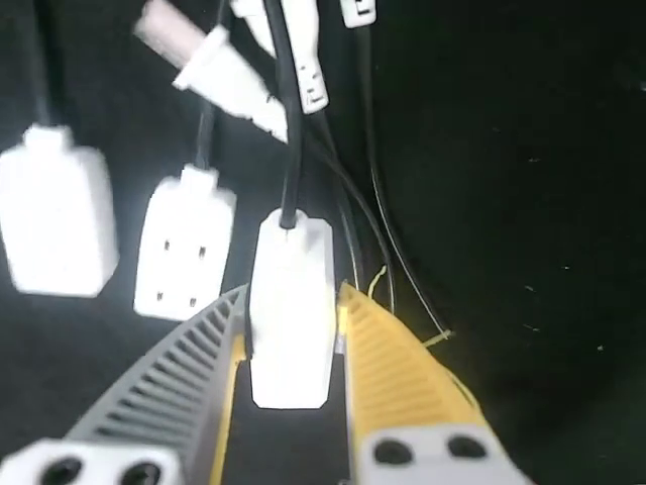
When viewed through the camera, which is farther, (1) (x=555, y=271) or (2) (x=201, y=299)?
(1) (x=555, y=271)

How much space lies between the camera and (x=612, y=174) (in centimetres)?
16.7

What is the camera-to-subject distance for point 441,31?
140 millimetres

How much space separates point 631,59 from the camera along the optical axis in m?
0.15

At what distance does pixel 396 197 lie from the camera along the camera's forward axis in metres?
0.17

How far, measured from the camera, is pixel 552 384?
220mm

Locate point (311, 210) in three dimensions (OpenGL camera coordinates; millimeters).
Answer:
(0, 10, -168)

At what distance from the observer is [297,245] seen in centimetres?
12.9

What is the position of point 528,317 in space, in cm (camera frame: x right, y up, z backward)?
(9.3, -3.5, -19.9)

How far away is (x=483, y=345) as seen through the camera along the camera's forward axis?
0.674ft

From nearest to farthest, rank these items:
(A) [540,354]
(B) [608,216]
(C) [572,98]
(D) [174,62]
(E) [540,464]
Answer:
(D) [174,62]
(C) [572,98]
(B) [608,216]
(A) [540,354]
(E) [540,464]

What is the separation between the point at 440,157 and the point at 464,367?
104 mm

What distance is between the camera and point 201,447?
81 millimetres

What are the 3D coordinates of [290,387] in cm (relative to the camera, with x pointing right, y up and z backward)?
(-0.6, -4.3, -13.2)

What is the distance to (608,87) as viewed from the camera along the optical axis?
0.15 m

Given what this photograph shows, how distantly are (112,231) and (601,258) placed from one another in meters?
0.19

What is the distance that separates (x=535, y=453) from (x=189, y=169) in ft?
0.75

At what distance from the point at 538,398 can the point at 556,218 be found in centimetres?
10.0

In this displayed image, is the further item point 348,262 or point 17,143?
point 348,262

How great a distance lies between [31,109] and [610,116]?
0.19 m

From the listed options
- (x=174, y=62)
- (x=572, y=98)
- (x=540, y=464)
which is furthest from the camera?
(x=540, y=464)

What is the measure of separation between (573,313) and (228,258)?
0.15m

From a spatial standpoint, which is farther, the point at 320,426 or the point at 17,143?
the point at 320,426
